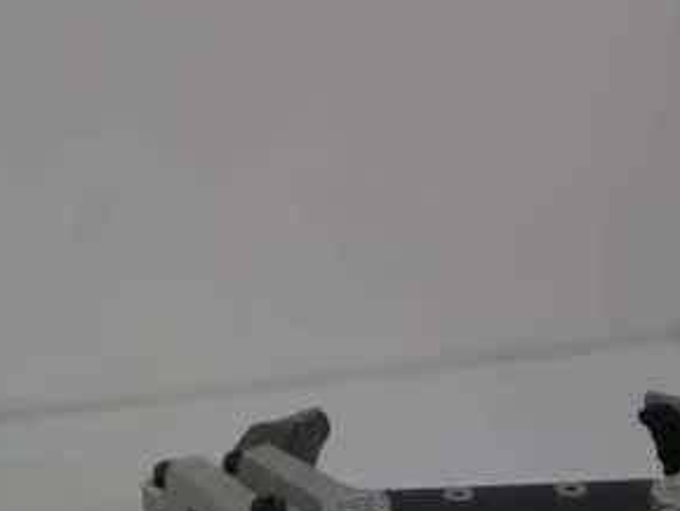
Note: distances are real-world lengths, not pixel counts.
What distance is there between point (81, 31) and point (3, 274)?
0.193 m

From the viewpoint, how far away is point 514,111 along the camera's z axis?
52.5 centimetres

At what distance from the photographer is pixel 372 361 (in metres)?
0.594

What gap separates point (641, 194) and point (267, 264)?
27.6 centimetres

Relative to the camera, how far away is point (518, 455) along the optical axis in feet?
1.401

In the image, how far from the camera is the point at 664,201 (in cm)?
52.7

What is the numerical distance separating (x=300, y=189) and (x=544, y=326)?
206 mm

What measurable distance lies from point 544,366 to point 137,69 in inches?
13.92

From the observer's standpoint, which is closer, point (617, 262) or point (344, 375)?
point (617, 262)

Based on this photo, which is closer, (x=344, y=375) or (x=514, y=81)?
(x=514, y=81)

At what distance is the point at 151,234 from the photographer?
59.1cm

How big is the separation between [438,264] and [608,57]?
188 mm

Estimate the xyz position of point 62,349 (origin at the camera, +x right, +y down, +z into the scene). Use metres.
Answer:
(-0.209, 0.072, 0.628)

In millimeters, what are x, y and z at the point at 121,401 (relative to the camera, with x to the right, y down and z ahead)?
(-167, 113, 634)

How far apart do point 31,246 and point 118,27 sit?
0.579ft

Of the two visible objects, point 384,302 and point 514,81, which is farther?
point 384,302

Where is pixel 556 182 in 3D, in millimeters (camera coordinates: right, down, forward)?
(154, -52, 535)

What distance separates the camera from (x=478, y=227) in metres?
0.553

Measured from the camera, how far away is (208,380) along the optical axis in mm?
617

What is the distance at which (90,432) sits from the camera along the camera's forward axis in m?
0.588

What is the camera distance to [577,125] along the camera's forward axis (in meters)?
0.522
